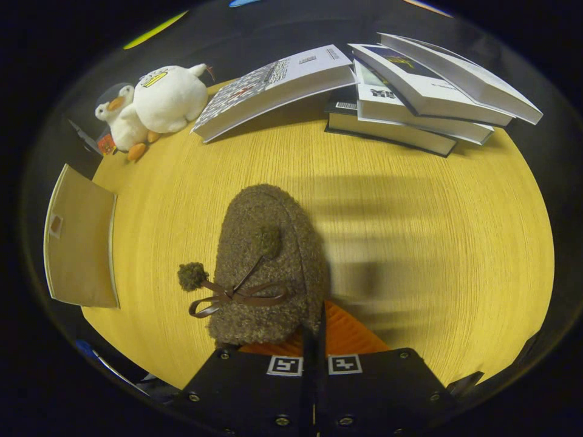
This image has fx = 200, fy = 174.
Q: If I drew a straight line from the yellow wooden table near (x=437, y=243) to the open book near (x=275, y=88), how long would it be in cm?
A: I'd say 27.0cm.
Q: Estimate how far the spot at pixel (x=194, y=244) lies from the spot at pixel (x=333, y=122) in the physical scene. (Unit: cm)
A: Roughly 24.7cm in a straight line.
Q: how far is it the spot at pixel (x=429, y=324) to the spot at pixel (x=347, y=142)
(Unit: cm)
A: Best guess: 26.1cm.
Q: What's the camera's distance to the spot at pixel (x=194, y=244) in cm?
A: Roughly 23.2cm.
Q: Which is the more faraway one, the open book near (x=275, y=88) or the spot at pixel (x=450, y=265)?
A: The open book near (x=275, y=88), it's more distant.
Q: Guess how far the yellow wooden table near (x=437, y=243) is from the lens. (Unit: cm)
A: That's 16.6cm.
